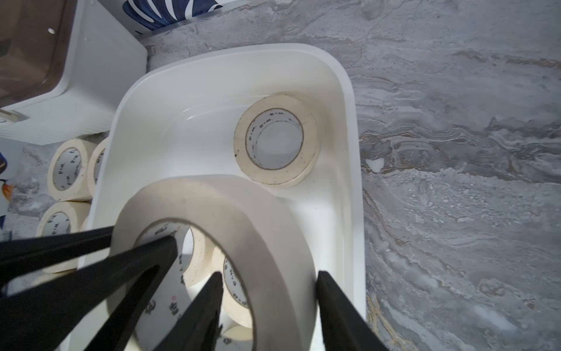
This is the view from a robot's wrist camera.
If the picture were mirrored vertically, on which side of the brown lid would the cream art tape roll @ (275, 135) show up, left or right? right
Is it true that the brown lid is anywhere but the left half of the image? no
